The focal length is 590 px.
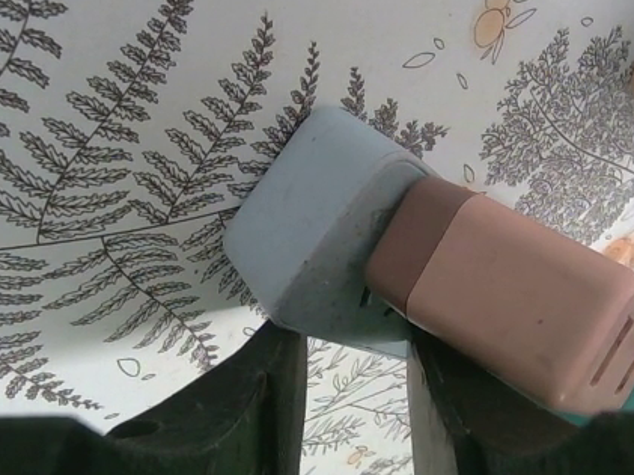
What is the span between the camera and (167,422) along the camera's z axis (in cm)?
7.6

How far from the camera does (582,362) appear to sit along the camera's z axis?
0.088m

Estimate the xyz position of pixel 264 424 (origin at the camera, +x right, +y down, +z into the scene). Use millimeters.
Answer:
(-7, 26, 83)

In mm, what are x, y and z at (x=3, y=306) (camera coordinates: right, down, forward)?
(-59, 13, 114)

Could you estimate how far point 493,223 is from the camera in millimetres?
100

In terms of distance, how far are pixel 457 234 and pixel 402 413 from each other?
16.2 cm

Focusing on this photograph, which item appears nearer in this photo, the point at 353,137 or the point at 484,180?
the point at 353,137

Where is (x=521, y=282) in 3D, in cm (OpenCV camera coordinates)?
(3.3, 0.7, 9.4)

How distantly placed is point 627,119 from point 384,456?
0.172m

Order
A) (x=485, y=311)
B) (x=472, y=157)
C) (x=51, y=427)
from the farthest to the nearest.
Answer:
(x=472, y=157), (x=485, y=311), (x=51, y=427)

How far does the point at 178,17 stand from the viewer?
10.1cm

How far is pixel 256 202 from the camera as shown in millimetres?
128

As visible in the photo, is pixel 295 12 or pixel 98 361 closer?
pixel 295 12

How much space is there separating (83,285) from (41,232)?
0.052ft

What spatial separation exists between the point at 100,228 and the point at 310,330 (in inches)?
1.82

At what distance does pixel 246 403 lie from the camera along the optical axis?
0.083 metres

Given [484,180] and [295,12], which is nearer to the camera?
[295,12]

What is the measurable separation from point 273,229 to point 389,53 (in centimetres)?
4.8

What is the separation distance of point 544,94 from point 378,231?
8.9 cm

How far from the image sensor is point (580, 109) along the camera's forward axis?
0.618 feet

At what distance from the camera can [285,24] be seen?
0.113 m

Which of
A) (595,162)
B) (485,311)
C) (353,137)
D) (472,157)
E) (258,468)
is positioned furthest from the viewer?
(595,162)

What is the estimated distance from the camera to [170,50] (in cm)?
10.3
